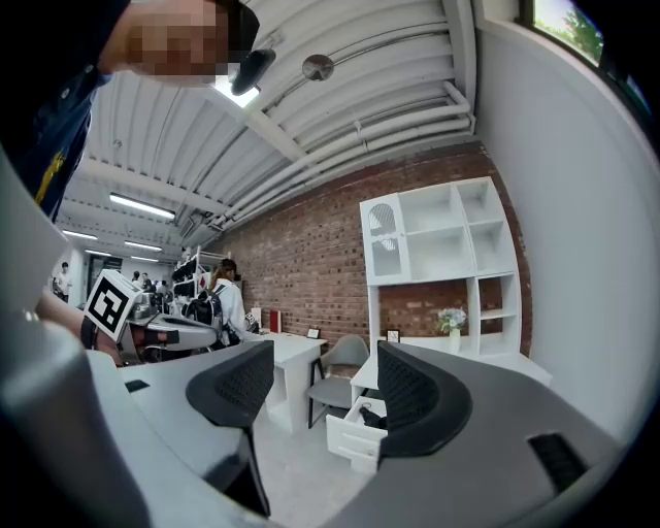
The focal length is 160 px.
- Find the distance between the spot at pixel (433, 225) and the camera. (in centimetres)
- 108.1 cm.
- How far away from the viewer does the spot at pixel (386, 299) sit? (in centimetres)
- 127.7 cm.
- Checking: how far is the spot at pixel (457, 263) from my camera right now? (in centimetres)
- 96.4 cm.
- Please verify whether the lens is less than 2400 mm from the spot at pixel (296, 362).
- Yes.
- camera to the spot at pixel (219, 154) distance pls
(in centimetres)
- 146.9 cm.
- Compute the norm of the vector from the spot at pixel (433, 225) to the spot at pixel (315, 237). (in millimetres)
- 1180 mm.
